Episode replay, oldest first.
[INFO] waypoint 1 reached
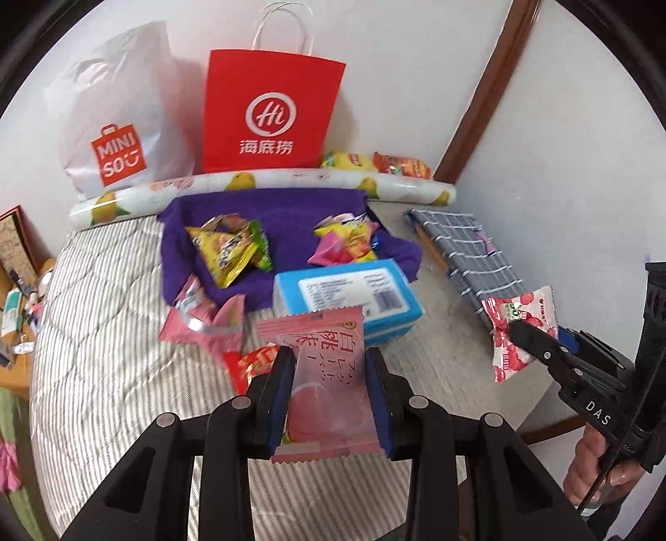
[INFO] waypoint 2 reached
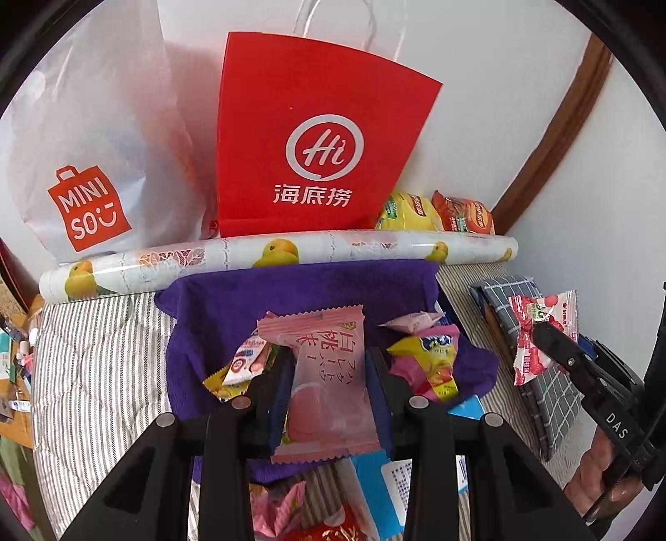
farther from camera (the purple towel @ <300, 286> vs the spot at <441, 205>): the spot at <441, 205>
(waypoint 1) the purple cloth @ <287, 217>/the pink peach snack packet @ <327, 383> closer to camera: the pink peach snack packet
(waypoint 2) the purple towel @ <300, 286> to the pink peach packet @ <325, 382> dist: 20.6 cm
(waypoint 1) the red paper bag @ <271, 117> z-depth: 35.2 cm
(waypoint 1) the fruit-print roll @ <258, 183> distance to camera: 39.3 cm
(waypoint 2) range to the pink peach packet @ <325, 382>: 10.3 cm
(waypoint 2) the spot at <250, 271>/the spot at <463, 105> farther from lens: the spot at <463, 105>
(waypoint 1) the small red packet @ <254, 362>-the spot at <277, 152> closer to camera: the small red packet @ <254, 362>
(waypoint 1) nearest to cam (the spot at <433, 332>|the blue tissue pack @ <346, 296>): the blue tissue pack @ <346, 296>
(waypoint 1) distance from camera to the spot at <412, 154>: 65.1 cm
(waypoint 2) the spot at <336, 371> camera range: 10.4 cm
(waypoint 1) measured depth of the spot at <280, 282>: 26.1 cm
